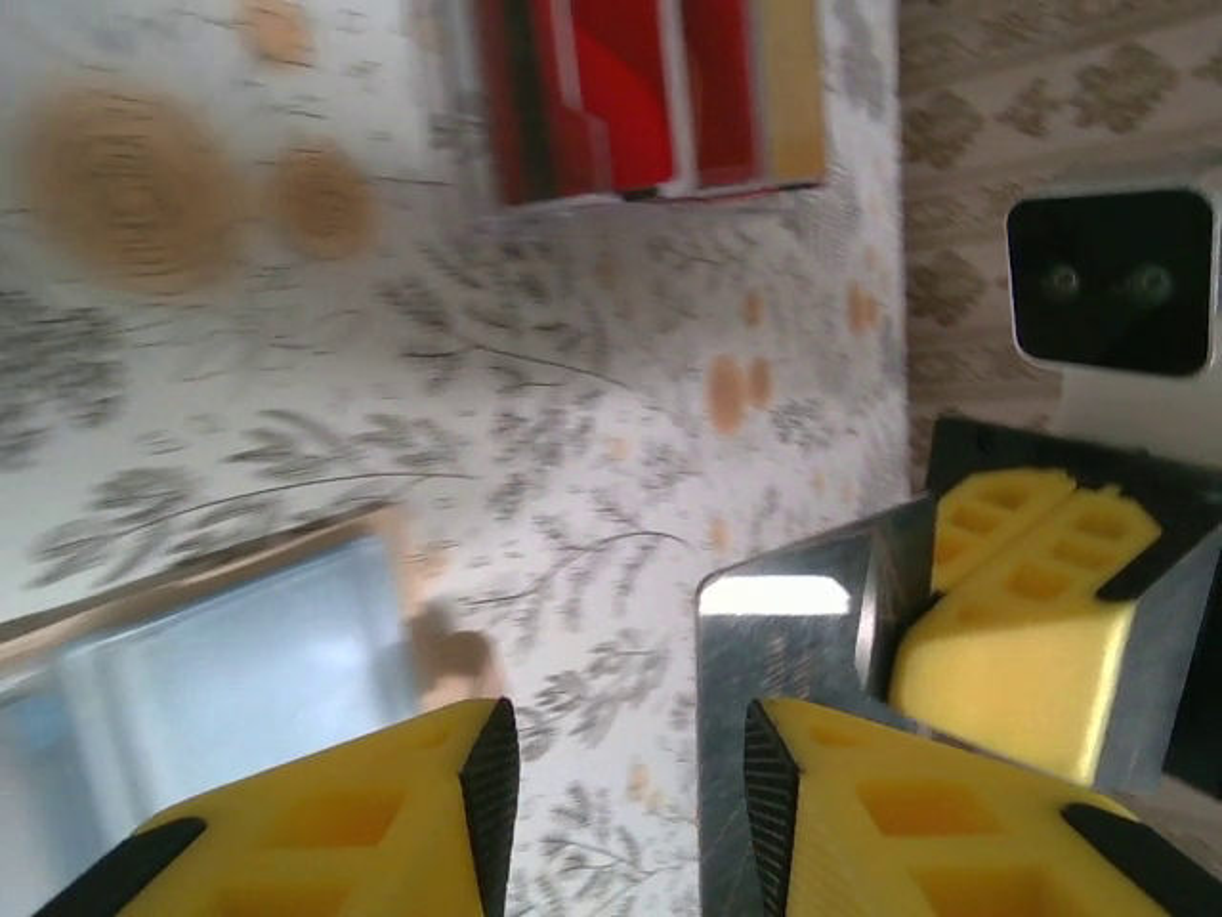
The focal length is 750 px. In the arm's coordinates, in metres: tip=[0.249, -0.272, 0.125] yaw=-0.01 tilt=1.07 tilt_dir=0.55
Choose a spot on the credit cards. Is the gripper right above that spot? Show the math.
Credit cards: at (650, 96)
Where the gripper would land: (209, 644)
Offset right in the image ≈ 0.095 m
Offset up in the image ≈ 0.138 m
Image right, in the arm's axes = (cos(yaw), sin(yaw)) = (cos(-0.01), sin(-0.01)) = (1.000, -0.010)
Image up, in the arm's axes = (-sin(yaw), cos(yaw)) = (0.010, 1.000)
Move = offset right × image right + offset up × image up = 0.095 × (1.000, -0.010) + 0.138 × (0.010, 1.000) = (0.096, 0.137) m
Goal = tip + move = (0.249, -0.272) + (0.096, 0.137) = (0.345, -0.135) m
Length of the move = √(0.096² + 0.137²) = 0.167 m
Lined up (within 0.02 m)? 0.167 ≥ 0.02, so no
